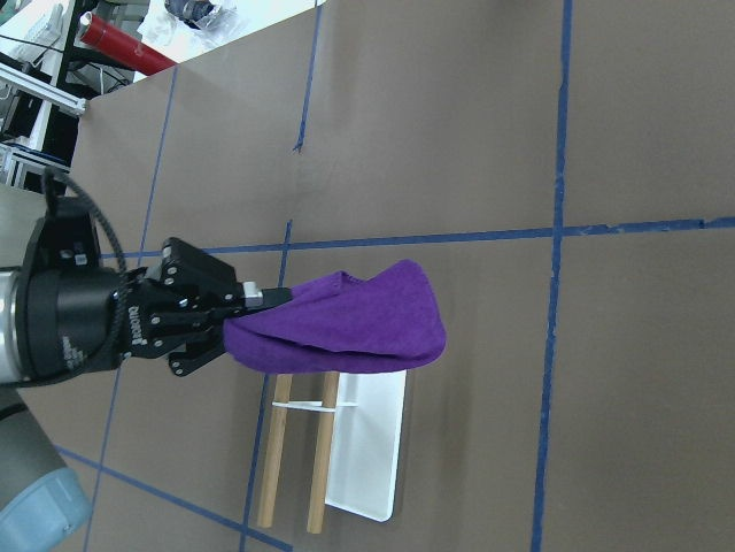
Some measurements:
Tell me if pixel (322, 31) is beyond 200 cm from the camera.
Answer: Nope
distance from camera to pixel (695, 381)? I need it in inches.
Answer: I'd say 18.0 in.
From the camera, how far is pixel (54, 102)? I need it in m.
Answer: Looks like 1.286 m.
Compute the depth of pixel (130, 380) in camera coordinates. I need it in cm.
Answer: It's 98.4 cm away.
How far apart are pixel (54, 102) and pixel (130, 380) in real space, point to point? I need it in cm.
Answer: Roughly 75.5 cm in a straight line.
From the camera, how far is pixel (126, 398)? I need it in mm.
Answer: Approximately 979 mm.
